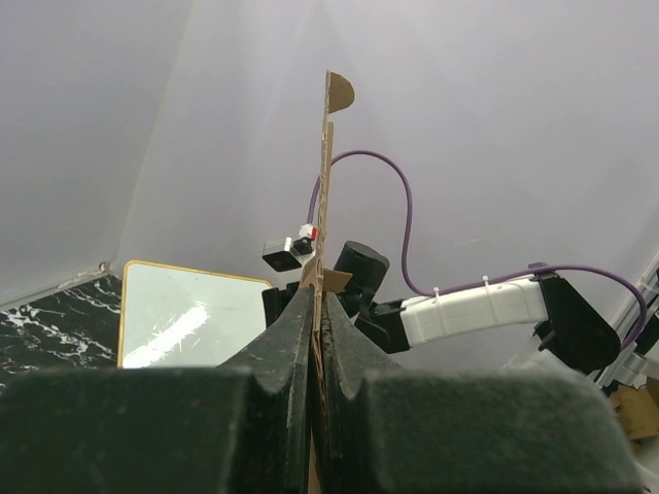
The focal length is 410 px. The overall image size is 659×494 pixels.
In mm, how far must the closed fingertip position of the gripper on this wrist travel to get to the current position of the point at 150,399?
118

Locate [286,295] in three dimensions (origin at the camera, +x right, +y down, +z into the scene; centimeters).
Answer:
(-4.4, 5.8, 51.0)

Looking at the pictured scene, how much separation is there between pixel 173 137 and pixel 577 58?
2.607ft

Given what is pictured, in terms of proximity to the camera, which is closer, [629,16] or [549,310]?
[549,310]

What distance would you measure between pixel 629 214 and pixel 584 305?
35.7cm

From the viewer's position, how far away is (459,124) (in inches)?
29.07

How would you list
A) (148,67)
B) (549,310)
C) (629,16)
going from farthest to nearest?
(148,67), (629,16), (549,310)

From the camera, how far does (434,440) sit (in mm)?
30

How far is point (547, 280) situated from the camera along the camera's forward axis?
0.469 metres

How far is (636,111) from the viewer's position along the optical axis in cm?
66.5

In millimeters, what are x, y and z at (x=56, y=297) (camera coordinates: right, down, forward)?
(-506, 92, 760)

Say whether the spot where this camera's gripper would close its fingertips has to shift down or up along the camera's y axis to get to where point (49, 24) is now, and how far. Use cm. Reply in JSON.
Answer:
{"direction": "up", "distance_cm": 35.0}

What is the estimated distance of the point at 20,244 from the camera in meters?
0.697

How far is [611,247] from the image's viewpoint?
722mm

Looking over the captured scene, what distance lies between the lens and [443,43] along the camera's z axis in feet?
2.359

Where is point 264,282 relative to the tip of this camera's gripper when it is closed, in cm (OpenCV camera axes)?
(-12.1, 5.1, 71.3)

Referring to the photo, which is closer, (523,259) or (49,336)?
(49,336)

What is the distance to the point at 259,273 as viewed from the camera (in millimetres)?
905

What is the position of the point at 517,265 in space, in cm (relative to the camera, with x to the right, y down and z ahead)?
(37.1, 2.9, 76.2)

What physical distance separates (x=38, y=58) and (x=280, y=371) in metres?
0.728

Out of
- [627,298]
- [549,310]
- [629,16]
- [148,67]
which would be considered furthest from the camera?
[148,67]

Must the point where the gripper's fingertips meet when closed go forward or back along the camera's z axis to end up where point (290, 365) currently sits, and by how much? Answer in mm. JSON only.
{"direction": "back", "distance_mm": 69}

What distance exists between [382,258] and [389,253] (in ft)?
0.883

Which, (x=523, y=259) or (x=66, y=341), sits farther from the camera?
(x=523, y=259)

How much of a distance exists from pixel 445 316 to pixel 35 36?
2.267 ft

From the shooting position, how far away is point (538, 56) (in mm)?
685

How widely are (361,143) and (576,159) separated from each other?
38.2cm
